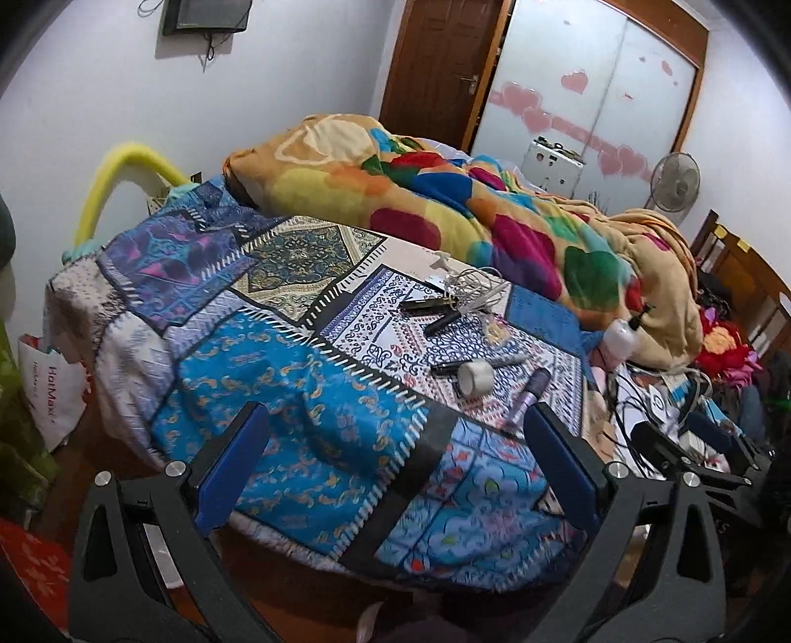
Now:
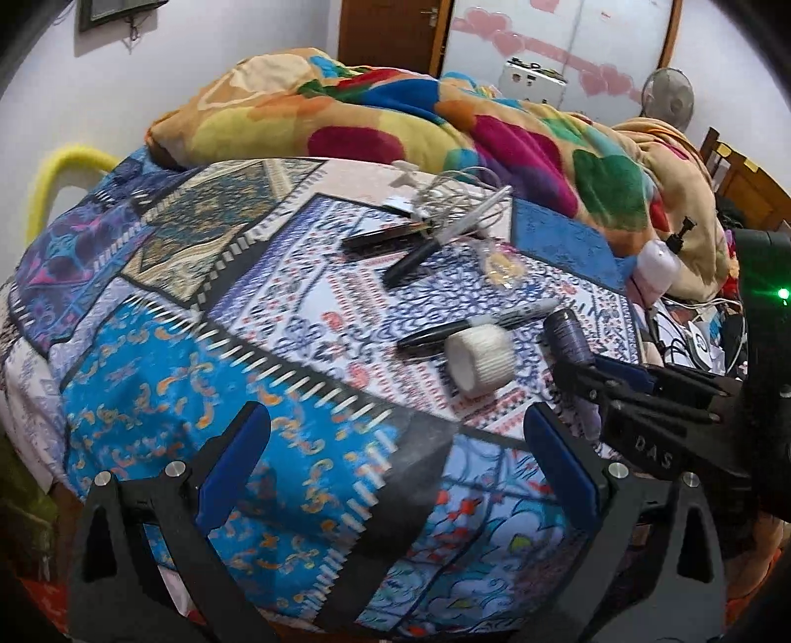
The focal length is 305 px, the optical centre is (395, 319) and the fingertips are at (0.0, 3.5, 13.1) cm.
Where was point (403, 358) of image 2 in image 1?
[433, 375]
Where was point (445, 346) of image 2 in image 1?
[457, 371]
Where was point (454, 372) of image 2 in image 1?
[461, 385]
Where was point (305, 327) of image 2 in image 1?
[380, 351]
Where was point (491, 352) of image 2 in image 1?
[482, 373]
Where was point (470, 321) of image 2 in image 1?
[473, 360]
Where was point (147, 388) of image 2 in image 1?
[271, 370]
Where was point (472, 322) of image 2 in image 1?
[474, 360]
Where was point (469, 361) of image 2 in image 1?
[470, 377]
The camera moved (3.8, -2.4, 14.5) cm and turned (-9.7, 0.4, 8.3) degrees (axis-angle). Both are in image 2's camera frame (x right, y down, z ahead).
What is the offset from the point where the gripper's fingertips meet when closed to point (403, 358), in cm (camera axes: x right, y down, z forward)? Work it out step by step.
Same point in image 1: (433, 375)
Lens distortion: small
Without the rotation = (433, 375) rotated by (9.7, -0.4, -8.3) degrees = (434, 317)
Disparity in y = 317 - 358 = -41 px
Pixels from centre = 317 - 319 = -2 px
Depth = (focal length * move down - pixels from centre * move ahead) / disparity = (305 * (-2.4) - (-2) * 14.5) / (-41) = (-732 - (-29)) / (-41) = -703 / (-41) = 17.1 cm
Right of the camera = (x - centre x) * depth / focal length = (403 - 395) * 17.1 / 305 = 0.4 cm
Down from the camera = (y - centre y) * depth / focal length = (358 - 319) * 17.1 / 305 = 2.2 cm
From the fingertips = (right, down, depth) - fingertips = (0.4, 2.2, 17.1) - (0.0, 3.5, 13.1) = (0.4, -1.3, 4.0) cm
Would the fingertips close on that exact spot? no
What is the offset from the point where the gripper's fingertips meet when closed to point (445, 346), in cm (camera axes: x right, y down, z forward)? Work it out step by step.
Same point in image 1: (457, 371)
Lens distortion: small
Without the rotation = (457, 371) rotated by (9.7, -0.4, -8.3) degrees = (457, 310)
Disparity in y = 310 - 346 = -36 px
Pixels from centre = 310 - 319 = -9 px
Depth = (focal length * move down - pixels from centre * move ahead) / disparity = (305 * (-2.4) - (-9) * 14.5) / (-36) = (-732 - (-130.5)) / (-36) = -601.5 / (-36) = 16.7 cm
Right of the camera = (x - centre x) * depth / focal length = (445 - 395) * 16.7 / 305 = 2.7 cm
Down from the camera = (y - centre y) * depth / focal length = (346 - 319) * 16.7 / 305 = 1.5 cm
From the fingertips = (right, down, depth) - fingertips = (2.7, 1.5, 16.7) - (0.0, 3.5, 13.1) = (2.7, -2.0, 3.6) cm
Would the fingertips close on that exact spot? no
